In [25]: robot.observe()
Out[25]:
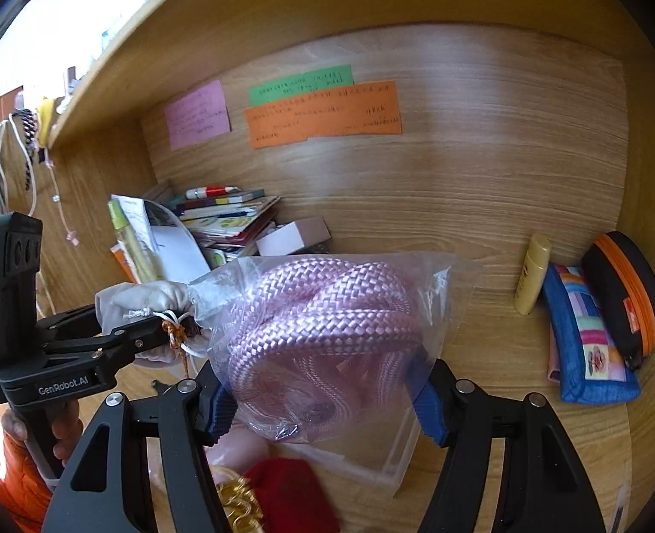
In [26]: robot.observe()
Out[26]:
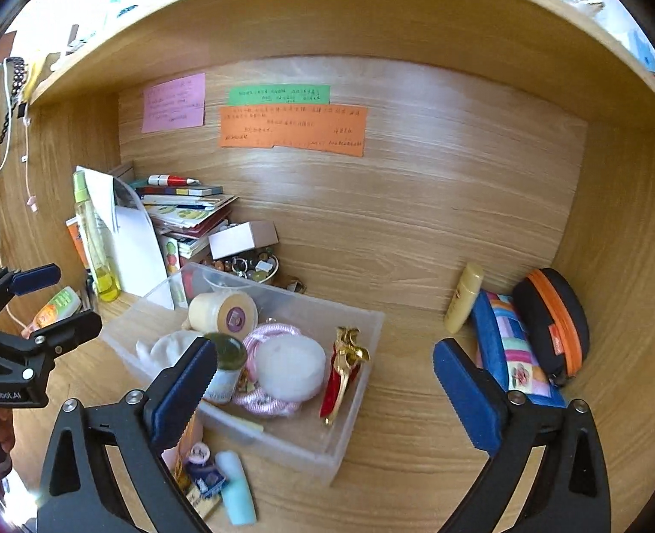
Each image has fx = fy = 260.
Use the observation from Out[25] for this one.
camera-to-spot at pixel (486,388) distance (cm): 21.5
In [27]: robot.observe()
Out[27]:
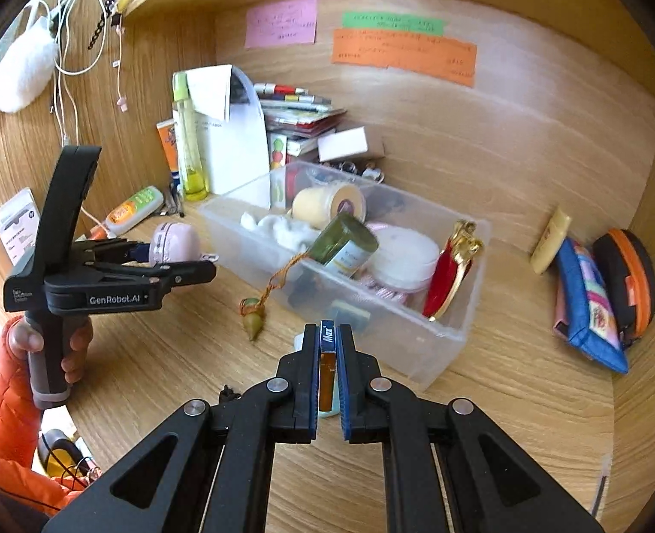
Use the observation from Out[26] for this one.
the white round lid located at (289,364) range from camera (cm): 22.6
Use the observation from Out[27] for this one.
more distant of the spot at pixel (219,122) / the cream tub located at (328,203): spot at pixel (219,122)
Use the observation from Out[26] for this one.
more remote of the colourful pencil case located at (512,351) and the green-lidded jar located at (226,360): colourful pencil case
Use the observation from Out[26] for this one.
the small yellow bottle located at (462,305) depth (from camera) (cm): 32.2
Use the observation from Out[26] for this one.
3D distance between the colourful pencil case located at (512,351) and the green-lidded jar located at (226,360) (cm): 28.9
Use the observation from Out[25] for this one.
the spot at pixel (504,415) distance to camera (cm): 6.1
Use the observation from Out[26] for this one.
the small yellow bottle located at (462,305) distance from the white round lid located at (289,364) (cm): 24.0
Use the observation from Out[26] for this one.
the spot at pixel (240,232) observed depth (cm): 32.5
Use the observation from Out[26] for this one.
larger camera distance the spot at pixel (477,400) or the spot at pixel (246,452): spot at pixel (246,452)
